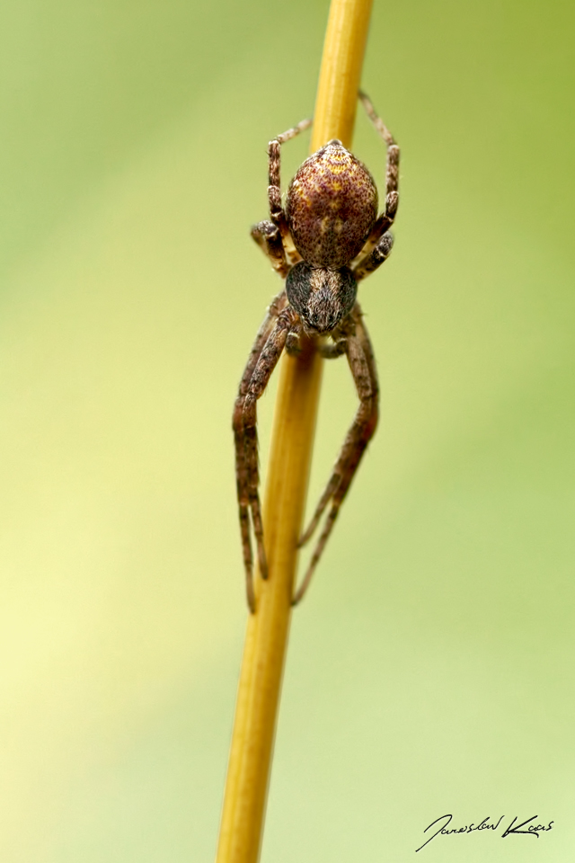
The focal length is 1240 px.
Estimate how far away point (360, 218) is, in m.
0.039
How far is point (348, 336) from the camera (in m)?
0.042
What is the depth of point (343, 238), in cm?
3.9
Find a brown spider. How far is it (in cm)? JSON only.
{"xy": [316, 311], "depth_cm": 3.9}
